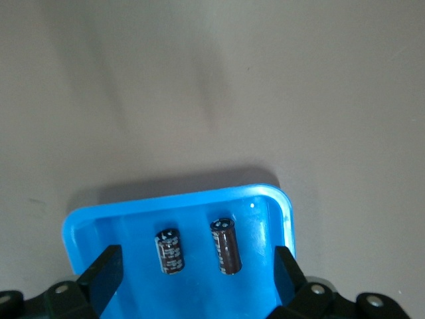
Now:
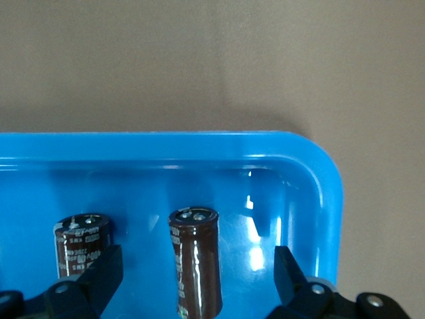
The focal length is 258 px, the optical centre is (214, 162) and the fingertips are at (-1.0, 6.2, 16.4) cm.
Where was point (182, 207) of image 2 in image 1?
[215, 219]
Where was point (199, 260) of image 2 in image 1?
[228, 246]
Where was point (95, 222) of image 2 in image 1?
[173, 234]
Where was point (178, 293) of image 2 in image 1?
[220, 262]
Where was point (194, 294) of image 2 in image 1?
[228, 262]
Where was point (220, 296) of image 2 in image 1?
[240, 261]
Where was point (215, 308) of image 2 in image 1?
[238, 267]
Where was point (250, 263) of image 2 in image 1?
[253, 242]
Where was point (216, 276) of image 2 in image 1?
[237, 252]
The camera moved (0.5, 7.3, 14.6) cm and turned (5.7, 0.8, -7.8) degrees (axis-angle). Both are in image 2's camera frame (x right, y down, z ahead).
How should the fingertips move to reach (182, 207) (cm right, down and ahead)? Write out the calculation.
Match in image 1: (215, 219)
Lens distortion: small
Corrected for the turn = (215, 219) rotated by (-5.7, -0.8, 7.8) degrees = (202, 246)
Disparity in y = 246 − 207 = 39 px
Pixels from centre = 246 − 162 = 84 px
Depth = (focal length × move down − pixels from centre × move ahead) ÷ disparity = (258 × 7.3 − 84 × 14.6) ÷ 39 = (1883.4 − 1226.4) ÷ 39 = 657 ÷ 39 = 16.8 cm
Right of the camera = (x − centre x) × depth ÷ focal length = (182 − 214) × 16.8 ÷ 258 = -2.1 cm
Down from the camera = (y − centre y) × depth ÷ focal length = (207 − 162) × 16.8 ÷ 258 = 2.9 cm
From the fingertips = (right, down, depth) − fingertips = (-2.1, 2.9, 16.8) − (-1.0, 6.2, 16.4) = (-1.1, -3.3, 0.4) cm
Between the fingers? no
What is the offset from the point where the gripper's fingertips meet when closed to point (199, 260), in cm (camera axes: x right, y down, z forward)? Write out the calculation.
Match in image 1: (228, 246)
Lens distortion: small
Corrected for the turn = (228, 246) rotated by (-5.7, -0.8, 7.8) degrees = (211, 276)
Disparity in y = 276 − 260 = 16 px
Pixels from centre = 276 − 162 = 114 px
Depth = (focal length × move down − pixels from centre × move ahead) ÷ disparity = (258 × 7.3 − 114 × 14.6) ÷ 16 = (1883.4 − 1664.4) ÷ 16 = 219 ÷ 16 = 13.7 cm
Right of the camera = (x − centre x) × depth ÷ focal length = (199 − 214) × 13.7 ÷ 258 = -0.8 cm
Down from the camera = (y − centre y) × depth ÷ focal length = (260 − 162) × 13.7 ÷ 258 = 5.2 cm
From the fingertips = (right, down, depth) − fingertips = (-0.8, 5.2, 13.7) − (-1.0, 6.2, 16.4) = (0.2, -1.0, -2.7) cm
Between the fingers? maybe
